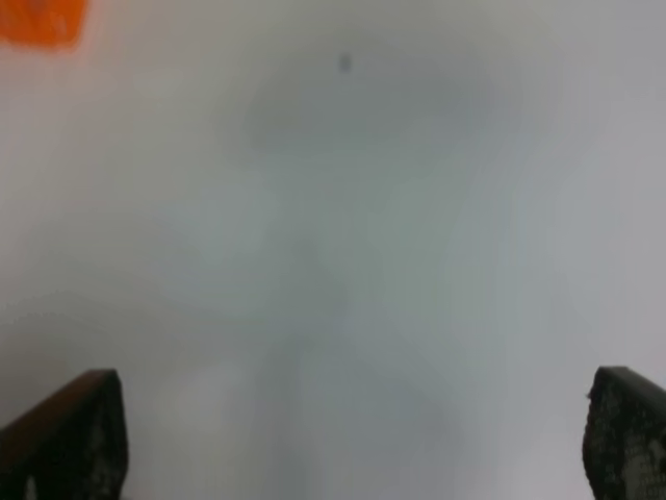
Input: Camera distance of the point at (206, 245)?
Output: The camera is separated from the point at (206, 245) by 35.3 centimetres.
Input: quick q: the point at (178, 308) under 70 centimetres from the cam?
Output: Yes.
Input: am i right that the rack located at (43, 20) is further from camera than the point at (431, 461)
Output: Yes.
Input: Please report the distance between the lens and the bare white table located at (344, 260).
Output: The scene depth at the bare white table located at (344, 260) is 34.9 centimetres.
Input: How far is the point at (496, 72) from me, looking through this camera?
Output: The scene depth at the point at (496, 72) is 37.7 centimetres.
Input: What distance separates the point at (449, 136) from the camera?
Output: From the viewpoint of this photo, the point at (449, 136) is 36.7 centimetres away.
